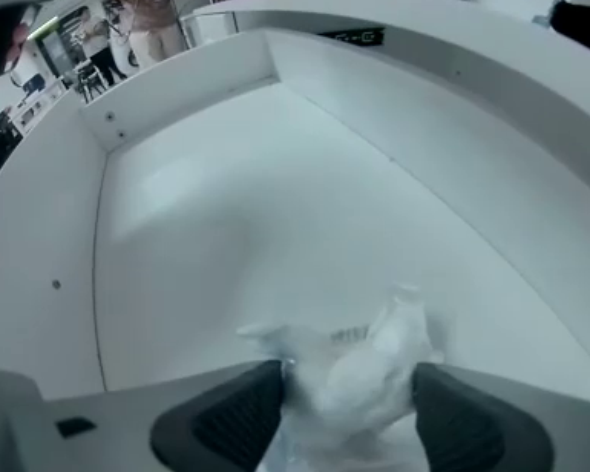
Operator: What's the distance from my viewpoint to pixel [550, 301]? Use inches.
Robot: 3.4 inches
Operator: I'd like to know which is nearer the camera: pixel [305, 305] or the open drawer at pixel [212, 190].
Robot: Pixel [305, 305]
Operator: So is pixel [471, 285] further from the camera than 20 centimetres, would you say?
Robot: No
